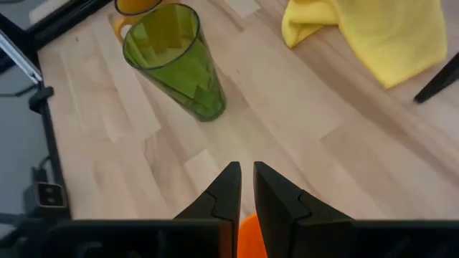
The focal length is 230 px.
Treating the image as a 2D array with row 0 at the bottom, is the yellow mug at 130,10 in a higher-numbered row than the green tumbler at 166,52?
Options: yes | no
yes
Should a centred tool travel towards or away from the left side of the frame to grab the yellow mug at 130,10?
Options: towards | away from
towards
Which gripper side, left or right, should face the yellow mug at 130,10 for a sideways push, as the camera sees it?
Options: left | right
left
